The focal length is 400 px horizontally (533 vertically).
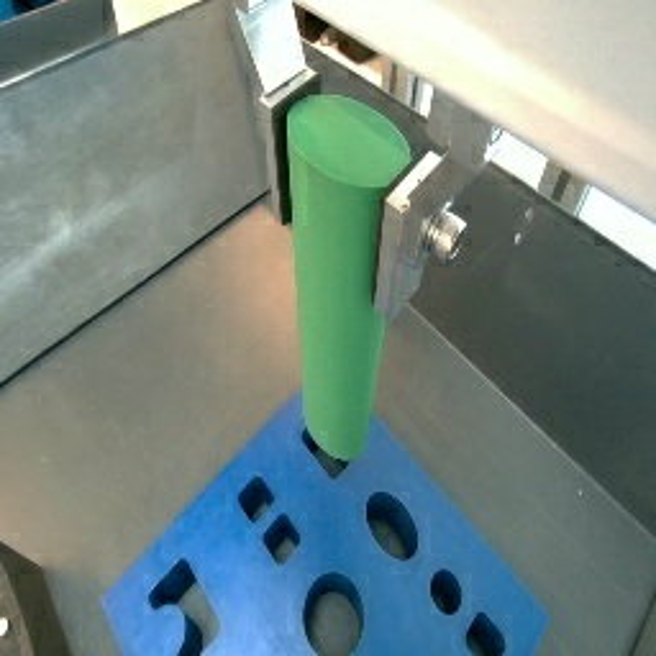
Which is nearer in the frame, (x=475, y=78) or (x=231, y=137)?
(x=475, y=78)

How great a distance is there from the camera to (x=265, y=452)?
341 mm

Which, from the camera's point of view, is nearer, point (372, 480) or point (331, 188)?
point (331, 188)

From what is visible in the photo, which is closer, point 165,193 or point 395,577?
point 395,577

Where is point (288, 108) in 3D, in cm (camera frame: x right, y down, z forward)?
(-1.0, -5.3, 12.8)

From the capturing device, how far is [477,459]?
39.0 centimetres

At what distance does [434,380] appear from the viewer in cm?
43.2

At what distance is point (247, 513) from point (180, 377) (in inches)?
5.85

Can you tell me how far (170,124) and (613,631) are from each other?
0.607 m

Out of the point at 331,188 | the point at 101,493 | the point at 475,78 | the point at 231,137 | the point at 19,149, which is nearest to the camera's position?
the point at 475,78

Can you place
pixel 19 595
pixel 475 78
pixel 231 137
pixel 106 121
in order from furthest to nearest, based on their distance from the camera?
1. pixel 231 137
2. pixel 106 121
3. pixel 19 595
4. pixel 475 78

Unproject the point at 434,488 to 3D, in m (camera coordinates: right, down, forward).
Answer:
(0.093, 0.098, 0.326)

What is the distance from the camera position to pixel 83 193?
0.464m

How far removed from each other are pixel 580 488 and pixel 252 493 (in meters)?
0.307

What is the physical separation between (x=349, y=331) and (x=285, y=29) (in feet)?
0.259

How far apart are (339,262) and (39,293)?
0.450 meters

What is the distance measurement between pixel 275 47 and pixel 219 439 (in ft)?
1.073

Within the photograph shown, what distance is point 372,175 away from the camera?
0.115 metres

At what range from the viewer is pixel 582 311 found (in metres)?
0.330

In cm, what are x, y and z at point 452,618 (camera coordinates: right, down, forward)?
(9.3, 15.5, 28.1)

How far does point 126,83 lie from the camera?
19.25 inches

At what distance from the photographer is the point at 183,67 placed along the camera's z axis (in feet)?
1.715

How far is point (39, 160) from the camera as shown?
17.44 inches
